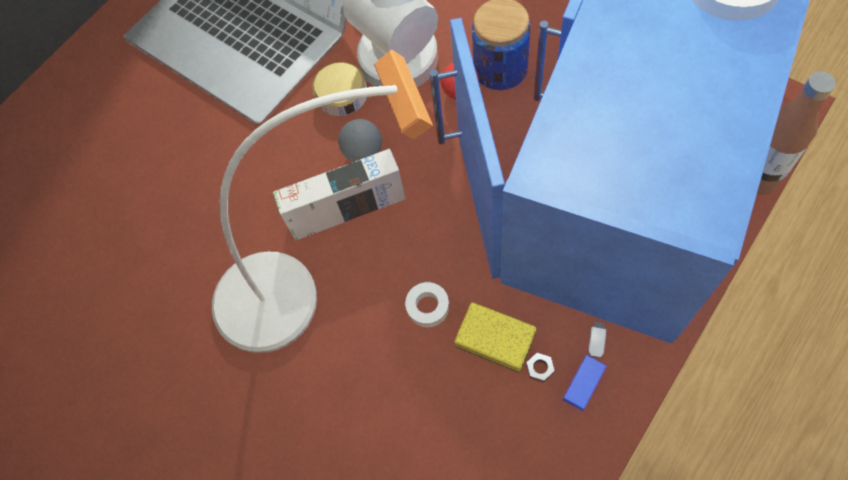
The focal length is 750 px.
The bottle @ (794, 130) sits 940 mm from the camera.
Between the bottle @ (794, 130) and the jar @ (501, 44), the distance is 411 mm.
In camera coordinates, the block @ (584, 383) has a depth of 973 mm.
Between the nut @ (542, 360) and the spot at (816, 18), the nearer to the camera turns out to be the nut @ (542, 360).
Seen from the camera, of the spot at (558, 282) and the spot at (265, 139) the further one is the spot at (265, 139).
